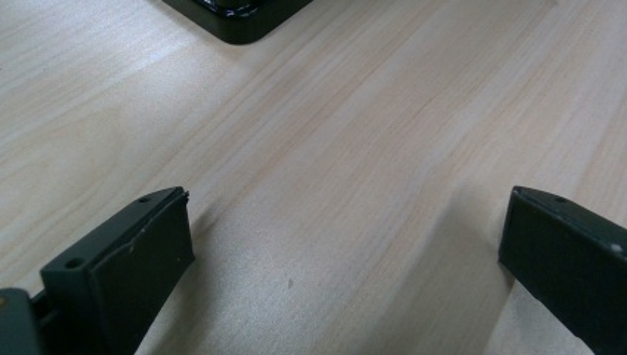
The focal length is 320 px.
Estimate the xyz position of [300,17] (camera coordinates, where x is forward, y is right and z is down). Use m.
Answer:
(0.145, -0.006, -0.073)

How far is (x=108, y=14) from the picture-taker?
0.476 ft

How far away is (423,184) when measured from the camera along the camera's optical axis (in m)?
0.11

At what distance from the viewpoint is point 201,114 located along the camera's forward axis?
0.12 metres

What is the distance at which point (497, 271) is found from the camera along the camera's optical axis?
0.314ft

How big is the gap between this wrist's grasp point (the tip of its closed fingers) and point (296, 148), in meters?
0.02

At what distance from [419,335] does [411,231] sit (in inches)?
1.16

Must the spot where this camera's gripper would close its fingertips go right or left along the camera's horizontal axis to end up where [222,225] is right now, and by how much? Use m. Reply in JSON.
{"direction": "left", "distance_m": 0.038}

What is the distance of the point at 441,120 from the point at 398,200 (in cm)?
3.8

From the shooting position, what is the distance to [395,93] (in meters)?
0.12

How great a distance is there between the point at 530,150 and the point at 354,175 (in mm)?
65

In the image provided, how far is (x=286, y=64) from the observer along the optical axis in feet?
0.43

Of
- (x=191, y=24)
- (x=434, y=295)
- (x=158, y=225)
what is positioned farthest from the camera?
(x=191, y=24)

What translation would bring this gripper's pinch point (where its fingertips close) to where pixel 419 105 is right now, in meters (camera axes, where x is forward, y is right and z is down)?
(0.010, 0.031, -0.035)

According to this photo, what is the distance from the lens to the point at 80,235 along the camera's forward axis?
3.92 inches

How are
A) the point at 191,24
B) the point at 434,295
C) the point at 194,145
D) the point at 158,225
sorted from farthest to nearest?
the point at 191,24
the point at 194,145
the point at 434,295
the point at 158,225

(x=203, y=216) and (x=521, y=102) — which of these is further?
(x=521, y=102)

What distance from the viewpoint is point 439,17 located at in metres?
0.15

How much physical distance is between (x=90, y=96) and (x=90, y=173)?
3.5cm

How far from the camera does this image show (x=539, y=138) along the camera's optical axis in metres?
0.12

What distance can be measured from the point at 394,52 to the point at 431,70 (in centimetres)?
1.7

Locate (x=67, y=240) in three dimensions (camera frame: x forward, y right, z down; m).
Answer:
(0.099, -0.077, 0.019)

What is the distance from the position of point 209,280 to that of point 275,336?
2.5cm

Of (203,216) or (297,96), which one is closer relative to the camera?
(203,216)

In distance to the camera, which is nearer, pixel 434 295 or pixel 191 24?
pixel 434 295

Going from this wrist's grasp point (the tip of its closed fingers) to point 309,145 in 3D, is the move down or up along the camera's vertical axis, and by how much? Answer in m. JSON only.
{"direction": "up", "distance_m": 0.019}

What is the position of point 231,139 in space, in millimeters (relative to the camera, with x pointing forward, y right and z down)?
(115, -30, -14)
